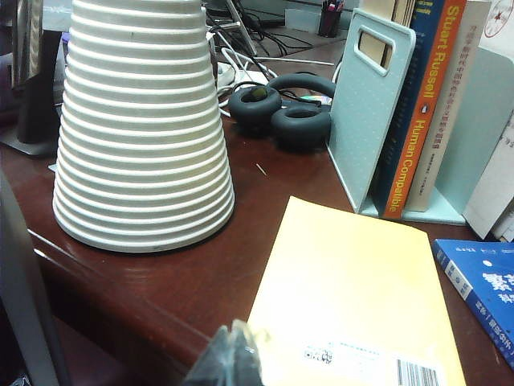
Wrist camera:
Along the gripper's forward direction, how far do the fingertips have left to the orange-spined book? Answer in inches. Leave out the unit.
10.1
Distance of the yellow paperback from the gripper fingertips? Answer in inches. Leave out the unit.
7.7
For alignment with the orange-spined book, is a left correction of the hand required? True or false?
false
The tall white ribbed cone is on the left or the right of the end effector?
left
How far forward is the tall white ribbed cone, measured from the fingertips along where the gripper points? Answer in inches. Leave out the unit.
7.7
